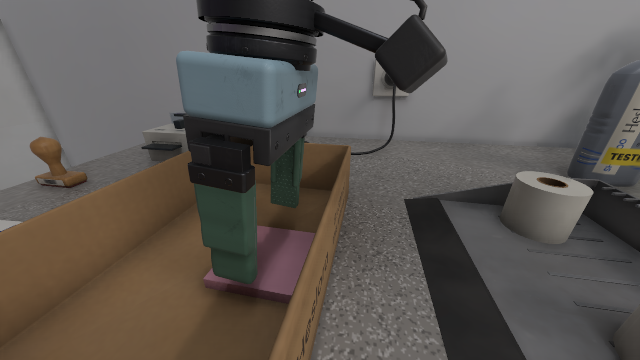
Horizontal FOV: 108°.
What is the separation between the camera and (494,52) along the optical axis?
50.2 cm

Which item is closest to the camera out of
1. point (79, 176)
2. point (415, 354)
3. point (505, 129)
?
point (415, 354)

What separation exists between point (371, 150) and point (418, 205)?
0.227 meters

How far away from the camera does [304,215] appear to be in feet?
0.952

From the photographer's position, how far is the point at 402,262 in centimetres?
22.6

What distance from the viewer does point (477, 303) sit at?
0.590 ft

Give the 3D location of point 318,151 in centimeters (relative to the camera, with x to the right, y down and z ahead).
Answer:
(-0.2, -3.9, 32.7)

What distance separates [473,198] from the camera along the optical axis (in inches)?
12.39

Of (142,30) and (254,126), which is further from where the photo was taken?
(142,30)

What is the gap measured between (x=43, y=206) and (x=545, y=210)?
605 mm

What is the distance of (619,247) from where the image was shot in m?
0.239

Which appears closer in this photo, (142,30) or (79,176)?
(79,176)

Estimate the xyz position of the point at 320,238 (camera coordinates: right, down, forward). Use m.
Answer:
(0.000, 0.036, 0.146)

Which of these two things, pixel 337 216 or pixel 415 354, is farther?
pixel 337 216

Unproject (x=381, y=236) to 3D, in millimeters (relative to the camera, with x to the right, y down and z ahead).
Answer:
(68, 62, 261)

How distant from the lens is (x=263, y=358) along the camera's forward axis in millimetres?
147

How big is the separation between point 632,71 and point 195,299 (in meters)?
0.582

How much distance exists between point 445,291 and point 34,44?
3.819ft

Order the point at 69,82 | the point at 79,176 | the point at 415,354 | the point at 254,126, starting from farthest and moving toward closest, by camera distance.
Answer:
1. the point at 69,82
2. the point at 79,176
3. the point at 415,354
4. the point at 254,126

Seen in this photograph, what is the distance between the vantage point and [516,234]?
25.7cm

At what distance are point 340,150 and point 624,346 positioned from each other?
276 mm

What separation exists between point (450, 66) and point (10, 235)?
681mm

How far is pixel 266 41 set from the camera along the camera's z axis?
0.115 metres
